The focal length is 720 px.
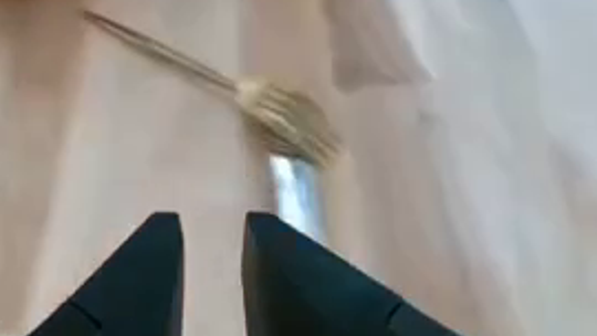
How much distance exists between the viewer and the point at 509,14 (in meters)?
0.364

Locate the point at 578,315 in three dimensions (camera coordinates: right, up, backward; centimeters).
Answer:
(8.8, -4.7, -25.8)

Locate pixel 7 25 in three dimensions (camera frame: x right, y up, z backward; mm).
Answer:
(-178, 88, -413)

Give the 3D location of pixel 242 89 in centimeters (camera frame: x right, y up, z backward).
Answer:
(-2.8, 3.8, -34.8)

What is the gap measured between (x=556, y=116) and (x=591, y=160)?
2.6cm

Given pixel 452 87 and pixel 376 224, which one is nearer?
pixel 376 224

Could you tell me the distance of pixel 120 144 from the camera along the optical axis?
333 millimetres

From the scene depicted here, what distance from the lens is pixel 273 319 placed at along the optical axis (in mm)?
89

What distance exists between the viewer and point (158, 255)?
0.086 m

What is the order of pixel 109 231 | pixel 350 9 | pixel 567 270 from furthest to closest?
pixel 350 9 → pixel 109 231 → pixel 567 270

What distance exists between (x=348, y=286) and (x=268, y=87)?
27.1 cm

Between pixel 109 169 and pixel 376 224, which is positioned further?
pixel 109 169

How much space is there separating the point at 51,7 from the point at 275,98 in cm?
17.1

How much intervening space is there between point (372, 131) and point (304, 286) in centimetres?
24.4

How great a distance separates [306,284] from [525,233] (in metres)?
0.214

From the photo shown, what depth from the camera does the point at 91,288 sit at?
0.076m

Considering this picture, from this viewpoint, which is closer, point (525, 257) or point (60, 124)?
point (525, 257)

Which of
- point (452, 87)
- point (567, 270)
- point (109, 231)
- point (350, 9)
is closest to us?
point (567, 270)

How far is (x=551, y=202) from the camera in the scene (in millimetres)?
289

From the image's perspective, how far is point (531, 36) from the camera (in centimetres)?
35.1

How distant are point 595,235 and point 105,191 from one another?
0.628 ft

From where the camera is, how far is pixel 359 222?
0.290 metres

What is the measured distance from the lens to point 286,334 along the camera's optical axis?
84mm
